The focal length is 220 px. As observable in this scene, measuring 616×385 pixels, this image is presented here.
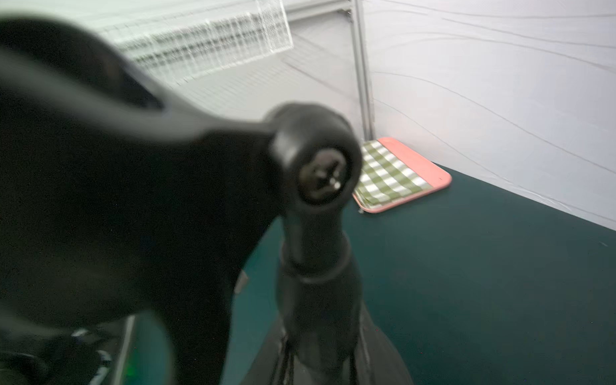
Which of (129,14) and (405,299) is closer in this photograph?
(405,299)

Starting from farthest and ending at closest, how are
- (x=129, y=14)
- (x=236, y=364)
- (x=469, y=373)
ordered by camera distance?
(x=129, y=14) → (x=236, y=364) → (x=469, y=373)

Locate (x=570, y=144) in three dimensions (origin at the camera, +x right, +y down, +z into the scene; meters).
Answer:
(0.414, -0.070, 0.336)

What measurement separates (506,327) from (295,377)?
33.8 cm

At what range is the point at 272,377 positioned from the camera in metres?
0.07

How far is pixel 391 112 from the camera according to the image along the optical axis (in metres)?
0.66

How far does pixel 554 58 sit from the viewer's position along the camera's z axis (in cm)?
31.5

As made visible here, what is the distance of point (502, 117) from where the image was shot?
0.41m

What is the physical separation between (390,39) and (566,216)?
50.3cm

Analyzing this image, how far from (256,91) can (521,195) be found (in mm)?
636

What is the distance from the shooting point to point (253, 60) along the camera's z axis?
0.56 metres

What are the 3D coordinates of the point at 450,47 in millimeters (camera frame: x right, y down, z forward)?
(291, -277, 440)

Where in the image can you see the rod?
(315,267)

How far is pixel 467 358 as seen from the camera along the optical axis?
0.26 meters

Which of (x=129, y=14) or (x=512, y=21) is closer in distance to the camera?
(x=512, y=21)

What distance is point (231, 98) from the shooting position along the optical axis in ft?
1.90

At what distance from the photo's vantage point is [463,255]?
1.192ft

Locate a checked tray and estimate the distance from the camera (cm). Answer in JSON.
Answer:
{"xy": [402, 174], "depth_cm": 55.2}

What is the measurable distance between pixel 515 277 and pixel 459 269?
7.0 centimetres
